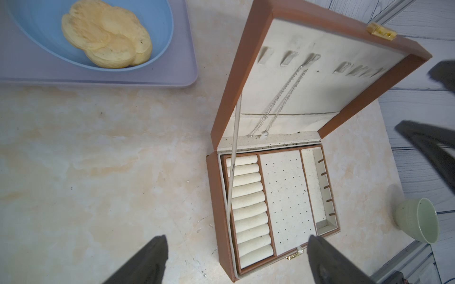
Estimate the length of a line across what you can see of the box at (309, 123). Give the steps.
Real span ≈ 27.2 cm
Edges: (261, 267), (346, 17)
Span in pixels = √((346 - 261)² + (267 - 17)²) = 264 px
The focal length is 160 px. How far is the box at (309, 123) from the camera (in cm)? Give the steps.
Distance from the camera = focal length · real span / span in pixels = 160 · 27.2 / 264 = 16.5 cm
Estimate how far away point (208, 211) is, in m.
0.27
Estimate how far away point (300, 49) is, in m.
0.14
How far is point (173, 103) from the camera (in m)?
0.28
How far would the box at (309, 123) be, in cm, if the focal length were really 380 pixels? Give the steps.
Distance from the camera = focal length · real span / span in pixels = 380 · 27.2 / 264 = 39.2 cm
